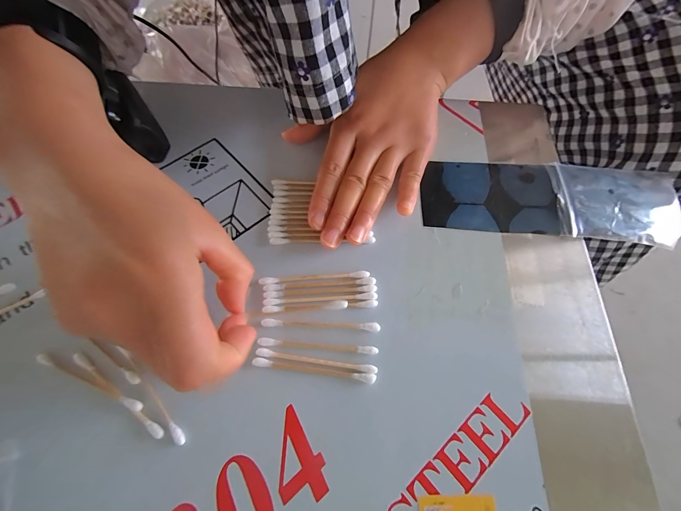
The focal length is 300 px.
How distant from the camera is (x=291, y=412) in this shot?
16.5cm

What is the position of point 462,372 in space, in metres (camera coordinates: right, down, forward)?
(0.073, 0.070, 0.176)

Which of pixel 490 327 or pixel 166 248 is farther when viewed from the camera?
pixel 490 327

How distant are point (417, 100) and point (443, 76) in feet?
0.105

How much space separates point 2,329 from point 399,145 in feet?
0.927

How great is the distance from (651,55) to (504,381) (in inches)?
11.10

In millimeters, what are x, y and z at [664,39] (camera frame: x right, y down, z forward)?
(251, -167, 228)

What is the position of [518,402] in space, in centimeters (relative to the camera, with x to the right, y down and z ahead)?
(10.2, 8.4, 17.0)

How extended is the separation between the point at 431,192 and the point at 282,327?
0.475 ft

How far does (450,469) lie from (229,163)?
24.8 centimetres

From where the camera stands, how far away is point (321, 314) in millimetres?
184

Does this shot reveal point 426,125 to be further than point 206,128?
No

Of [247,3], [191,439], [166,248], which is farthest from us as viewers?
[247,3]

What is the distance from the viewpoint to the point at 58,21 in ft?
0.479

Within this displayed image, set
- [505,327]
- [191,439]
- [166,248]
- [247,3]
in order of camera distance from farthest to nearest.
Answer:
[247,3] > [505,327] > [191,439] > [166,248]

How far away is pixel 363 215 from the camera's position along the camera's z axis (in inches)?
7.86

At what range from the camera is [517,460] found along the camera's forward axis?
159 mm

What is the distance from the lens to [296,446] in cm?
15.9

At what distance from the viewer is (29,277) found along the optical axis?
7.67 inches

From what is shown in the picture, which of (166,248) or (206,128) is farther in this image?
(206,128)

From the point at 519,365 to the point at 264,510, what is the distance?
0.161 meters

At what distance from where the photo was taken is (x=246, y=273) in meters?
0.165

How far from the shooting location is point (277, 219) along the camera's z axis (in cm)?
21.0
